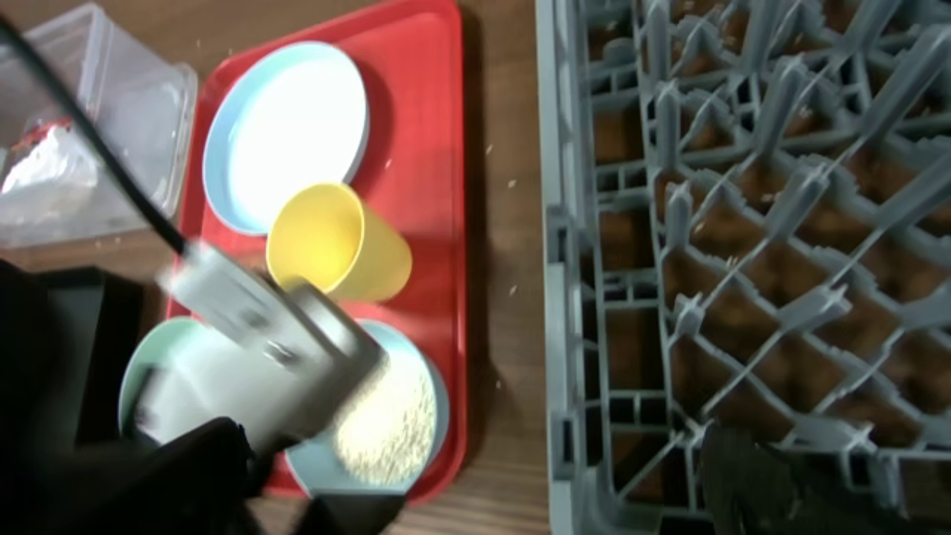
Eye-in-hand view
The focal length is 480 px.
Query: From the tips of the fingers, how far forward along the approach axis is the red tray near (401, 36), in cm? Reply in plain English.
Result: In the pointing direction, the distance still to close between the jaws and the red tray is 40.0 centimeters.
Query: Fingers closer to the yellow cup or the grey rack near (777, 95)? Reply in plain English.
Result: In the comparison of the grey rack and the yellow cup, the gripper's nearest is the grey rack.
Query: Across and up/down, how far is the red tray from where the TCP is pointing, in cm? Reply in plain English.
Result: The alignment correction needed for the red tray in the gripper frame is 6.4 centimeters to the left and 8.0 centimeters up.
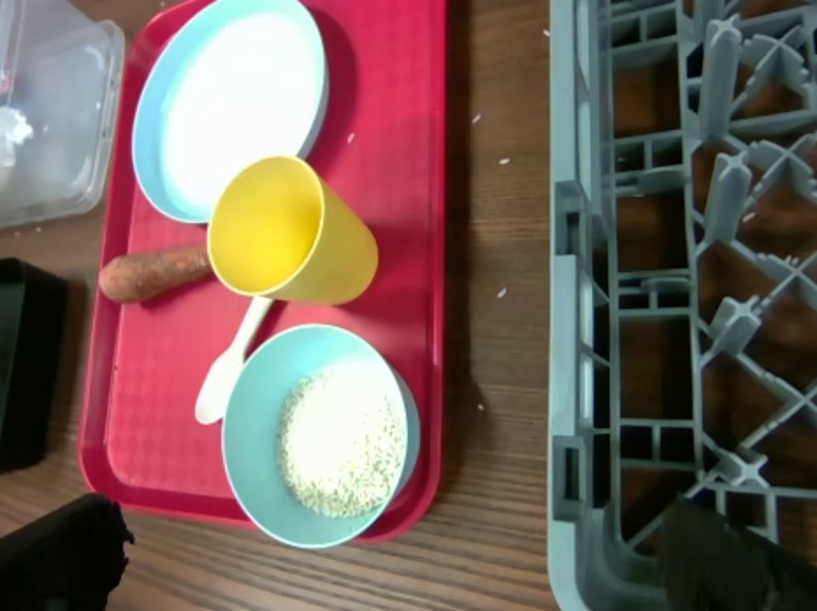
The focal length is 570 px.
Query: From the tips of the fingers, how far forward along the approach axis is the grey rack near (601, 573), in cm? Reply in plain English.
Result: In the pointing direction, the distance still to close between the jaws and the grey rack is 8.6 centimeters.
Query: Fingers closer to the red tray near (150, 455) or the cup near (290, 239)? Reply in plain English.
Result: In the comparison of the cup near (290, 239) and the red tray, the gripper's nearest is the cup.
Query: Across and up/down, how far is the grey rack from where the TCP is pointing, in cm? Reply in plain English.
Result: The alignment correction needed for the grey rack in the gripper frame is 8.2 centimeters to the right and 11.0 centimeters down.
